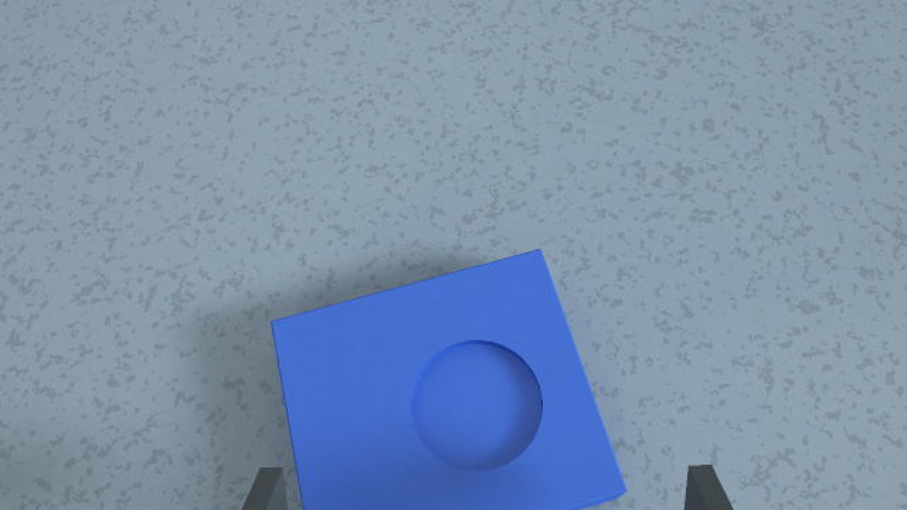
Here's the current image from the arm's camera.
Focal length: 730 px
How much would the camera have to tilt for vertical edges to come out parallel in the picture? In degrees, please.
65°

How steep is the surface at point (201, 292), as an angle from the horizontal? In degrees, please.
0°

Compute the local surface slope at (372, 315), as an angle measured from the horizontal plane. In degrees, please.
0°

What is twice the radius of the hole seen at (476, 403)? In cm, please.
3 cm

